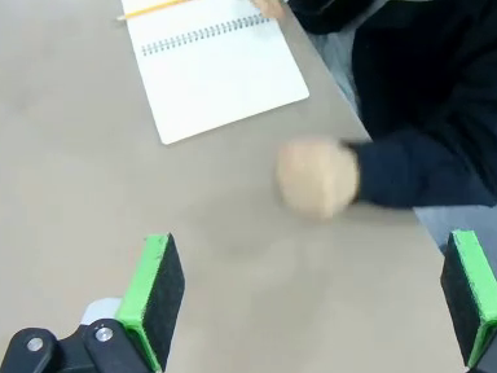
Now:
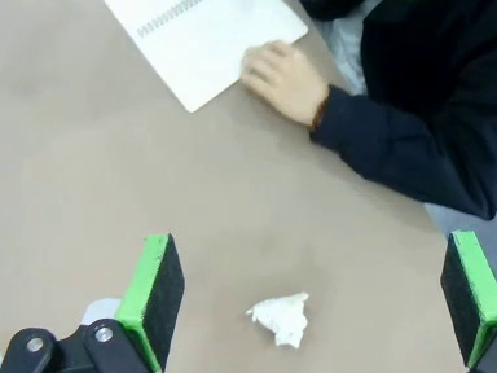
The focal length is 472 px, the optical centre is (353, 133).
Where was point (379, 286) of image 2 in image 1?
[374, 294]
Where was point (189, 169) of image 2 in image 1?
[184, 178]
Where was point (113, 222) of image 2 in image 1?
[109, 231]
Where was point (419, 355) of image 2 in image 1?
[414, 362]
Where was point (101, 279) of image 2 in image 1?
[97, 287]
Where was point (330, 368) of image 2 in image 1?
out of view
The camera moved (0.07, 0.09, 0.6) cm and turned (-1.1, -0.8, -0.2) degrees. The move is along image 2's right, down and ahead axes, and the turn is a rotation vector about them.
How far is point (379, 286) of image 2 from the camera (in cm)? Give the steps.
In image 1: (374, 294)
Lens distortion: too large to triangulate
Depth ~ 57.4 cm
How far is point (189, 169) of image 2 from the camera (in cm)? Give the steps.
In image 1: (184, 178)
Lens distortion: too large to triangulate
Depth ~ 56.2 cm
